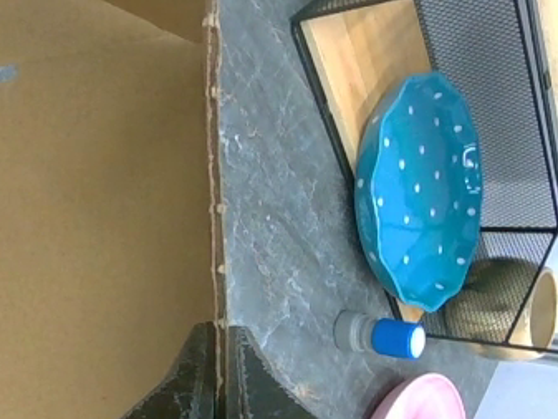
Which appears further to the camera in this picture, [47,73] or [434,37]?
[434,37]

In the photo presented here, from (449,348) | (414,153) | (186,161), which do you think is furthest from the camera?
(449,348)

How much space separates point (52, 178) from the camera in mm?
173

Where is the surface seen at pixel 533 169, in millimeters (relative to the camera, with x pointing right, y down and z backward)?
(232, -35, -611)

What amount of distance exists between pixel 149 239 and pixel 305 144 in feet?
1.052

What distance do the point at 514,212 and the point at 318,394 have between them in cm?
28.8

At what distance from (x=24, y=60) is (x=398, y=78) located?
417 mm

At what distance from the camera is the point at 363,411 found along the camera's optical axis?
0.543m

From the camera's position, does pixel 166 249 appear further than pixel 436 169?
No

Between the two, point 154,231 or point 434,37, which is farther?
point 434,37

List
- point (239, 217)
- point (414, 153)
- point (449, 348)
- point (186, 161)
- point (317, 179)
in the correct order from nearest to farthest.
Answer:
point (186, 161) < point (239, 217) < point (317, 179) < point (414, 153) < point (449, 348)

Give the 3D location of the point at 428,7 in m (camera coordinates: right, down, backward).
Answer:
(0.128, -0.174, -0.580)

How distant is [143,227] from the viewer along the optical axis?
0.539 ft

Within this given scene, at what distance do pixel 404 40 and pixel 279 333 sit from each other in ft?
0.893

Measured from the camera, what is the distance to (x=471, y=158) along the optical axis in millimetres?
614

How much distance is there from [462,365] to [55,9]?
63.3 cm

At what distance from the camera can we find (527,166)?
61.3 cm

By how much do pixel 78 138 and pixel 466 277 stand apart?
1.690ft

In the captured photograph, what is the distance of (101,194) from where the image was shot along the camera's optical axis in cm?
16.8

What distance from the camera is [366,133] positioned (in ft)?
1.643

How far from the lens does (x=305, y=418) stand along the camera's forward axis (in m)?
0.089

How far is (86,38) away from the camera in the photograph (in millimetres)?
164

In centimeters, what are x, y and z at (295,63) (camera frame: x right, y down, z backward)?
(1.1, -10.2, -46.4)
